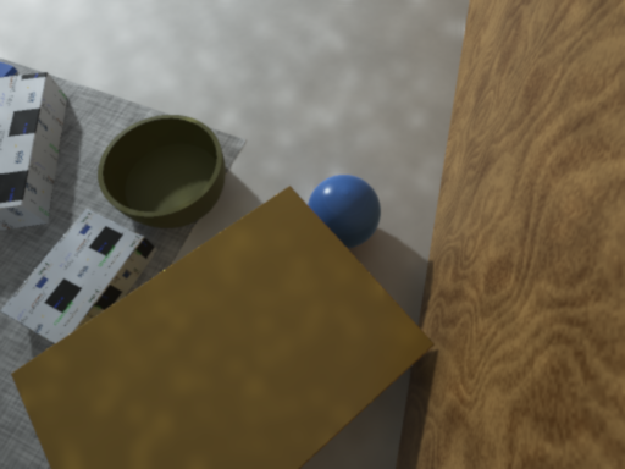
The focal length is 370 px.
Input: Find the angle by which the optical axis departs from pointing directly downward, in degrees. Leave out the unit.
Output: 25
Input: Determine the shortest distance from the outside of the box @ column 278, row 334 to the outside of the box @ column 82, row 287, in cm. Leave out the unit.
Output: 1.8
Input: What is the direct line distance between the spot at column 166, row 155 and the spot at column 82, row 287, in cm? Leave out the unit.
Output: 15.8
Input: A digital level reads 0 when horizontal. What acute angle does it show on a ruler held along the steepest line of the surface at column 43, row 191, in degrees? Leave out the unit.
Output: 90
